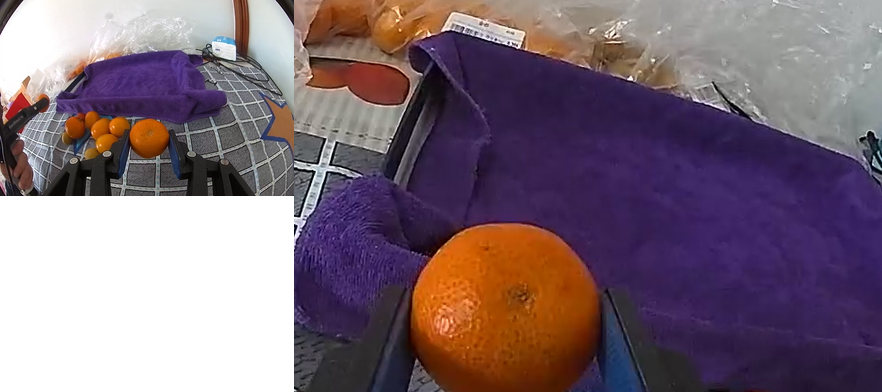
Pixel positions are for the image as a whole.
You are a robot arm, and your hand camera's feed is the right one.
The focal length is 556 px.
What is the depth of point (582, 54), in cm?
40.7
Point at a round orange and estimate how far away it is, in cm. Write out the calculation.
Pixel: (506, 316)
Endpoints: (411, 320), (600, 320)
Apparent size = 600 − 411 = 189 px
True size ≈ 3.6 cm
Distance = focal length × true size / apparent size = 556 × 3.6 / 189 = 10.6 cm
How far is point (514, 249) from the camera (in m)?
0.108
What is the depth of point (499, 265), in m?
0.103
